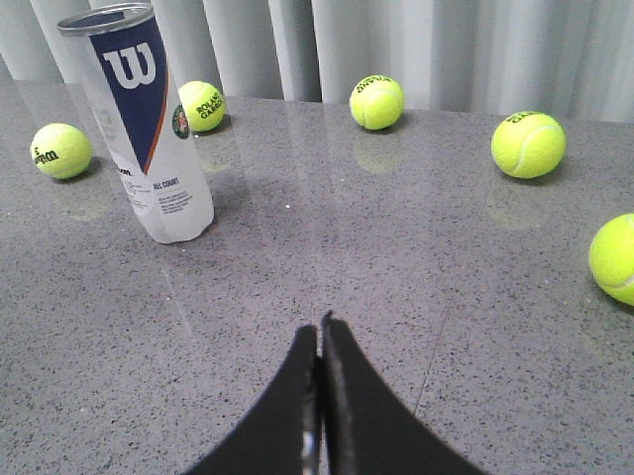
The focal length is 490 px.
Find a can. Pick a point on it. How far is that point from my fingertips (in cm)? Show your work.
Where the fingertips would meet: pixel (326, 359), depth ≈ 11.7 cm
Can: pixel (113, 42), depth ≈ 35.2 cm
Ahead = object depth - fingertip depth = 35.2 - 11.7 = 23.5 cm
Right of the fingertips ≈ -14.6 cm
Down from the fingertips ≈ -16.4 cm
Straight-line distance = √(ahead² + right² + down²) = √(23.5² + (-14.6)² + (-16.4)²) = 32.2 cm
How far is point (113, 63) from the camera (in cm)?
36.0
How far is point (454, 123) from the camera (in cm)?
62.7
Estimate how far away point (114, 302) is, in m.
0.424
